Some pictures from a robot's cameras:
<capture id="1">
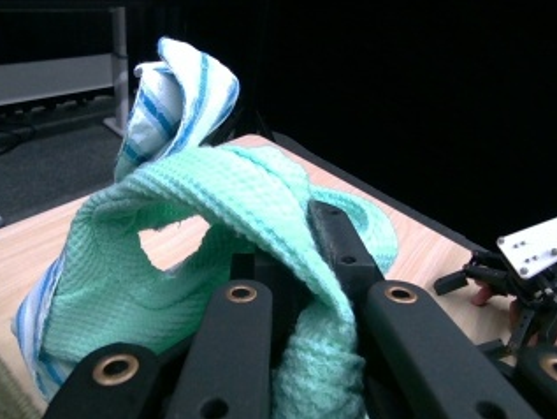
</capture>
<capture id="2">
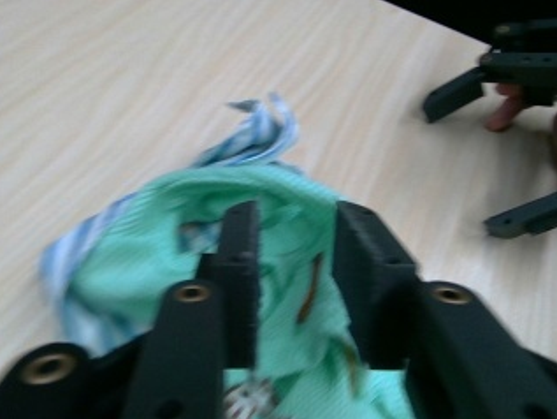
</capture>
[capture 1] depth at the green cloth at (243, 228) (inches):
3
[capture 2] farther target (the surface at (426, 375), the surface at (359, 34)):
surface at (359, 34)
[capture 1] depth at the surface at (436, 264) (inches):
21
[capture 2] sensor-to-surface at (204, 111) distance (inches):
10
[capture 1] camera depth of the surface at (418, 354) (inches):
2
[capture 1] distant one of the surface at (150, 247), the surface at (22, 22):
surface at (22, 22)
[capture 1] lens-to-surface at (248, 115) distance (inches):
64
